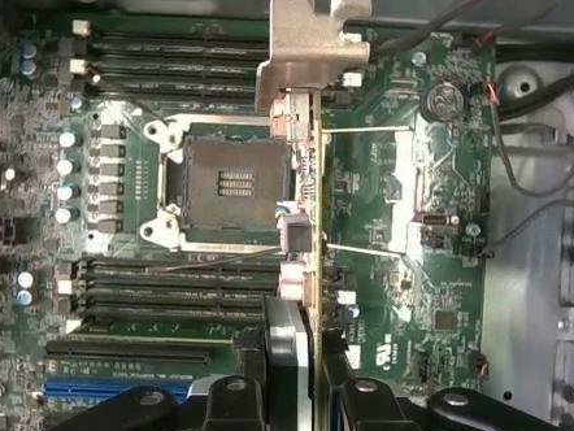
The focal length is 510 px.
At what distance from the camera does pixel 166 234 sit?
0.28 m

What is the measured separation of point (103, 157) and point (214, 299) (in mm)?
99

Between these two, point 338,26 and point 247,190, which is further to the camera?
point 247,190

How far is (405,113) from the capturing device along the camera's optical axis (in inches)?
11.26

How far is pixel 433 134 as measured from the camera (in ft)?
0.94

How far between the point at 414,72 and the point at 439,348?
0.16 m

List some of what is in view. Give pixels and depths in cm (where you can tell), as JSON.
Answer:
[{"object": "empty CPU socket", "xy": [233, 183], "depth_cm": 28.0}, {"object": "gpu", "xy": [304, 201]}]

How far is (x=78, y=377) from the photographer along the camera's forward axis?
283 millimetres

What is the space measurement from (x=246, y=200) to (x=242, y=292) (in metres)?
0.05

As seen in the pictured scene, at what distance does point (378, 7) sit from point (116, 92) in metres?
0.15

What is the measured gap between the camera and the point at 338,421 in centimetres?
11.6

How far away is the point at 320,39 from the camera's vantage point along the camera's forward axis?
121mm

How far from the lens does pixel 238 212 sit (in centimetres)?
28.2

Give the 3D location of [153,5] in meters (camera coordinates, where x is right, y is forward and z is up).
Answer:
(-0.072, 0.267, 0.113)

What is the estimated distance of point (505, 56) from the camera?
0.30m

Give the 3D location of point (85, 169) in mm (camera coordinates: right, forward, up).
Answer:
(-111, 276, 25)

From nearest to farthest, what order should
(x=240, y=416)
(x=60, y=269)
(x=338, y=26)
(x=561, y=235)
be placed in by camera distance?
(x=240, y=416) < (x=338, y=26) < (x=60, y=269) < (x=561, y=235)

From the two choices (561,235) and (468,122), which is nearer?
(468,122)
